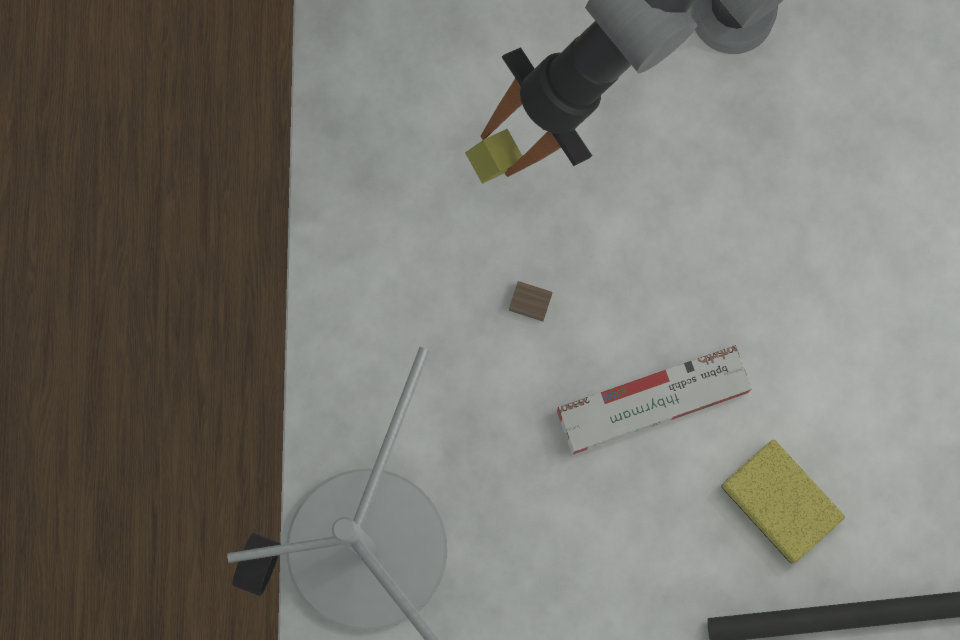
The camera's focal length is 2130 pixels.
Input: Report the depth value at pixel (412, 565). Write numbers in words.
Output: two hundred eleven centimetres
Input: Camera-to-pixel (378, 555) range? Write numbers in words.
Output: two hundred eleven centimetres
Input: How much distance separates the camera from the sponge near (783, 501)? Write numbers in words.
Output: two hundred ten centimetres
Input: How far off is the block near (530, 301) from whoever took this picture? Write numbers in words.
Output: two hundred fourteen centimetres
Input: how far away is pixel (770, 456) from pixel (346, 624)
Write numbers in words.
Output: forty-five centimetres
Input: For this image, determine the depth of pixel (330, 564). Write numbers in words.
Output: two hundred eleven centimetres
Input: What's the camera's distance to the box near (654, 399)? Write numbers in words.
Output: two hundred eleven centimetres
